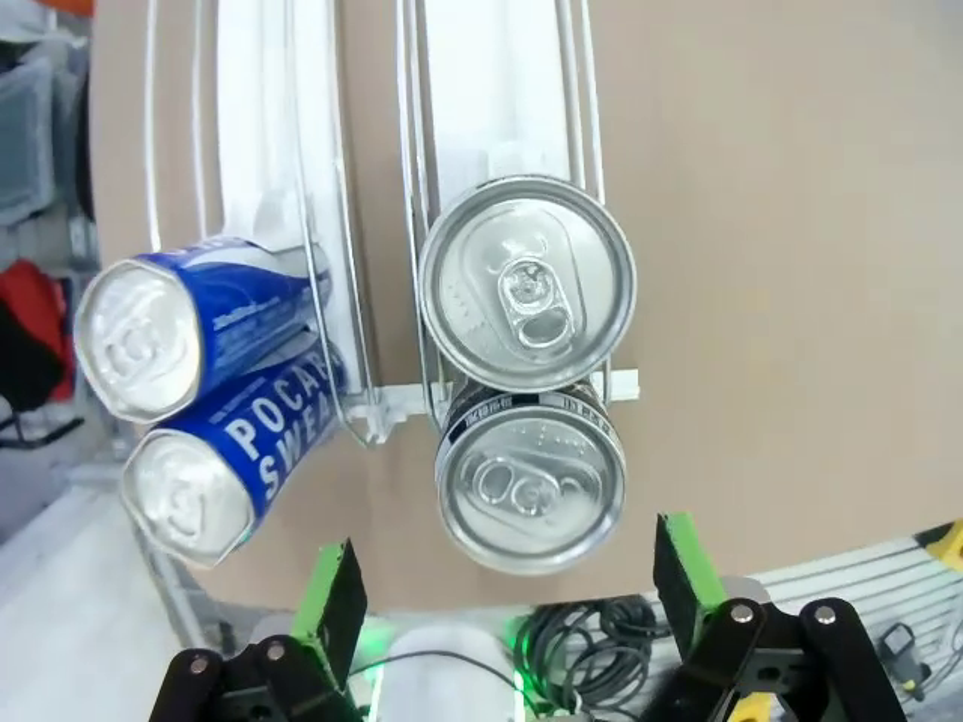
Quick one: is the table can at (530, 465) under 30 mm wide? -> nope
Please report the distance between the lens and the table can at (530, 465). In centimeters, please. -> About 14.7 cm.
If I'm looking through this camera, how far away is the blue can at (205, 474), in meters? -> Approximately 0.156 m.
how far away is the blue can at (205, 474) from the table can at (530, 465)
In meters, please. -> Roughly 0.101 m.
